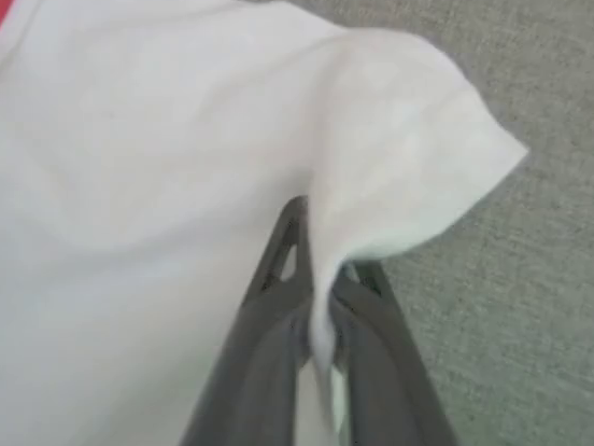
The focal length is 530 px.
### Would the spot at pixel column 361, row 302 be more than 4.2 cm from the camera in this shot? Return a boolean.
true

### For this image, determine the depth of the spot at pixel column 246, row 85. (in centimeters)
11.5

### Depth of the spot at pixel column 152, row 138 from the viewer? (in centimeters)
11.4

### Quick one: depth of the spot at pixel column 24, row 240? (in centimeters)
11.1

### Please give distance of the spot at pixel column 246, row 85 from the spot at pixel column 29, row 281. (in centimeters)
6.1

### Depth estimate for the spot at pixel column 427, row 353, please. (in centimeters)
10.6

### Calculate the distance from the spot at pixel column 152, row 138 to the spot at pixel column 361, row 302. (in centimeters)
6.0

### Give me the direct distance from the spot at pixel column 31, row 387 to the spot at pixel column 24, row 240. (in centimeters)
2.9

